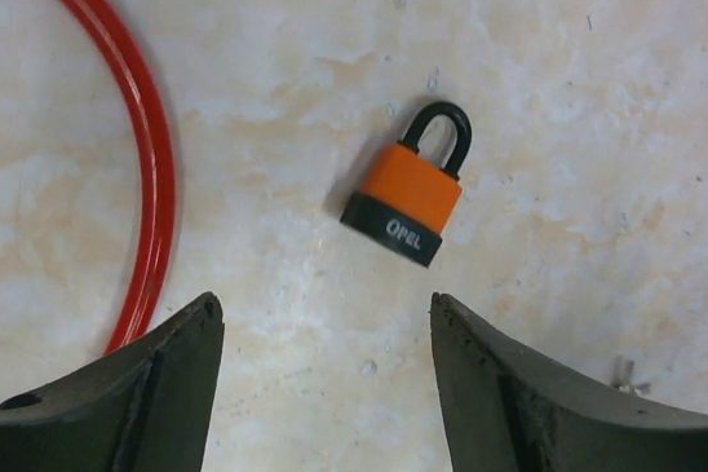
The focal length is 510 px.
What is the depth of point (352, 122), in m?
0.22
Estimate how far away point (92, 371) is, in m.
0.09
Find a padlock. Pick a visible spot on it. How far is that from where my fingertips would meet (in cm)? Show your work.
Where the fingertips would meet: pixel (327, 307), depth ≈ 14.9 cm
Padlock: pixel (405, 199), depth ≈ 21.7 cm
Forward = object depth - fingertip depth = 21.7 - 14.9 = 6.8 cm
Right of the fingertips ≈ 3.4 cm
Down from the fingertips ≈ -3.8 cm
Straight-line distance = √(forward² + right² + down²) = √(6.8² + 3.4² + (-3.8)²) = 8.5 cm
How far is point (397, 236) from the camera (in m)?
0.22
